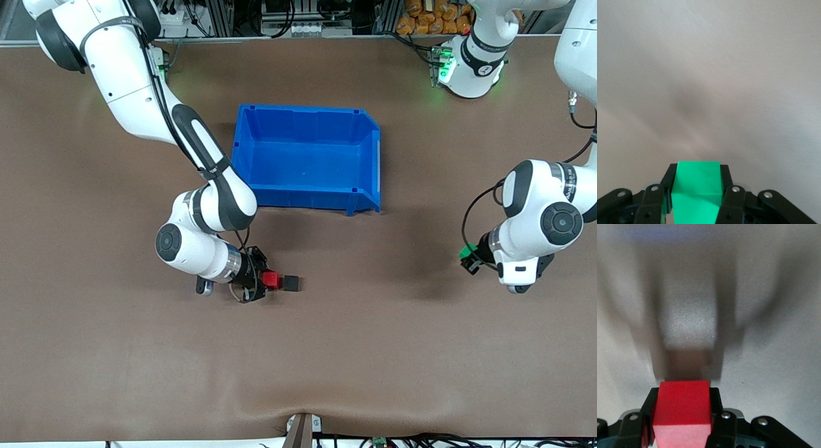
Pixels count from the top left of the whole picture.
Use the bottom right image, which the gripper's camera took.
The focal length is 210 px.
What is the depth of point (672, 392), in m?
0.142
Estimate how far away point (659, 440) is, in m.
0.129
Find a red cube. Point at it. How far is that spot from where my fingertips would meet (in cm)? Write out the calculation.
Where the fingertips would meet: pixel (684, 398), depth ≈ 16.4 cm
Red cube: pixel (683, 409), depth ≈ 13.1 cm
Ahead = object depth − fingertip depth = 13.1 − 16.4 = -3.3 cm
Right of the fingertips ≈ 0.1 cm
Down from the fingertips ≈ -0.5 cm
Straight-line distance = √(ahead² + right² + down²) = √((-3.3)² + 0.1² + (-0.5)²) = 3.3 cm
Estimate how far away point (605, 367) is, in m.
0.168
